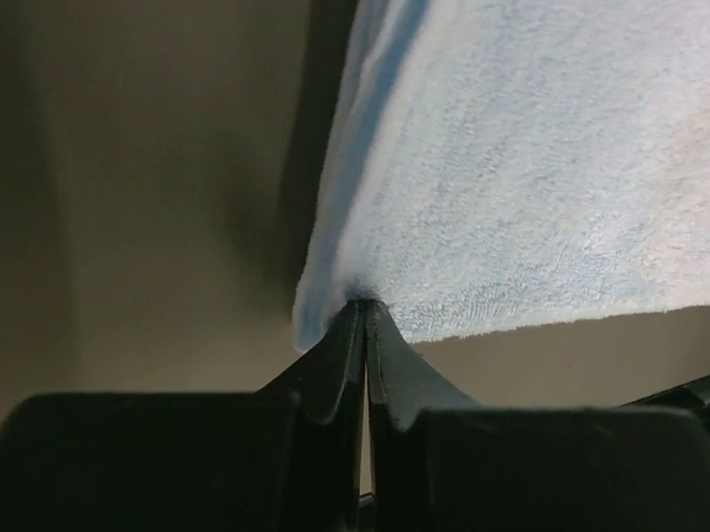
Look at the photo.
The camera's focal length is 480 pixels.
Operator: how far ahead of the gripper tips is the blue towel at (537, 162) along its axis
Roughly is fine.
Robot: It's 3 centimetres.
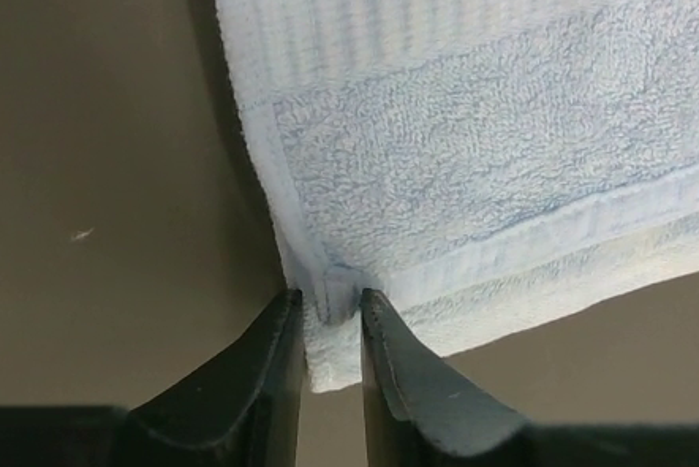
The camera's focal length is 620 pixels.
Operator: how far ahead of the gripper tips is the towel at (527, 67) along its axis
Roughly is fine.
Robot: It's 4 centimetres.
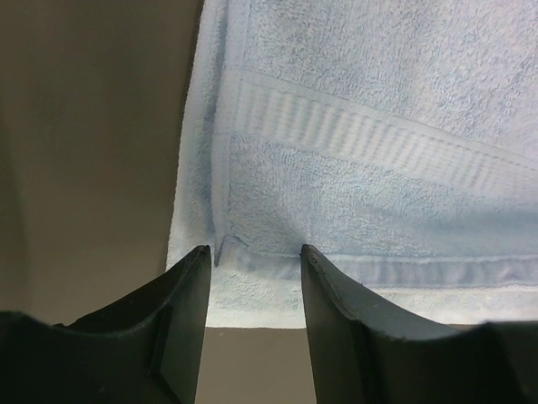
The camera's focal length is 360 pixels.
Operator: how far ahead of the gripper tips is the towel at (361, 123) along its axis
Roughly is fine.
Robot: It's 4 centimetres.
